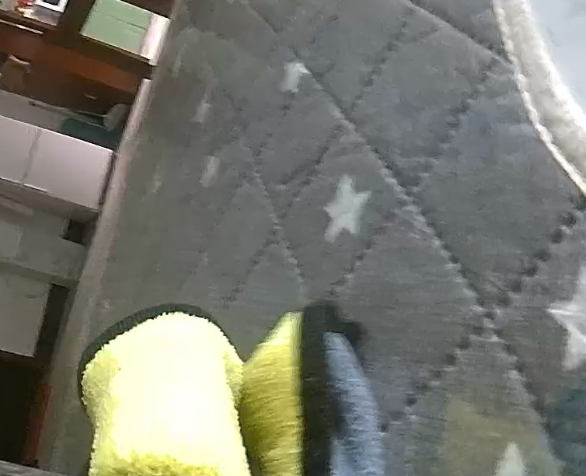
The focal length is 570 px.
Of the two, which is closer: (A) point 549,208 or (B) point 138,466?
(B) point 138,466

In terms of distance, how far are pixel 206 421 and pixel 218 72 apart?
356 millimetres

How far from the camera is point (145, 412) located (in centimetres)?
9.0

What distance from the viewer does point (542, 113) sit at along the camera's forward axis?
0.151m

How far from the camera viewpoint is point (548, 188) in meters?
0.143

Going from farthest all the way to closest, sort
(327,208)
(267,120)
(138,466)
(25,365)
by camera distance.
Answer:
(25,365), (267,120), (327,208), (138,466)

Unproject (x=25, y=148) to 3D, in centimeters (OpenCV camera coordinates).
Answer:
(-178.1, -66.1, 365.4)

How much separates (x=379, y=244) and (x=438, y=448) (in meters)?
0.074

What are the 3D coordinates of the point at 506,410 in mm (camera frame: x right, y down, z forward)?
(53, 39, 131)

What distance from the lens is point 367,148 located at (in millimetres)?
220

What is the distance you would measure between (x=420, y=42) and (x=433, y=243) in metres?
0.084

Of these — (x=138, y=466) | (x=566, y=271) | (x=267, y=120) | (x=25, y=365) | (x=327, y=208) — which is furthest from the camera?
(x=25, y=365)

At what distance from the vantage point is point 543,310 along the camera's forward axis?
13.2cm

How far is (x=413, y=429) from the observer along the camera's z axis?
153mm

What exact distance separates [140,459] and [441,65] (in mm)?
166

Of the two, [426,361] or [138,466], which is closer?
[138,466]

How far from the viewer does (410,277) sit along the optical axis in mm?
177

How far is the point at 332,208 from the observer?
22.9 cm

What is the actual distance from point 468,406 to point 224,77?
1.016 ft

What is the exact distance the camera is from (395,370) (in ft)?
0.550

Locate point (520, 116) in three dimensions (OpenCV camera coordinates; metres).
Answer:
(0.067, -0.036, 0.158)

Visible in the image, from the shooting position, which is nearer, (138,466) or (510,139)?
(138,466)

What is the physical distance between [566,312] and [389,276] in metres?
0.069
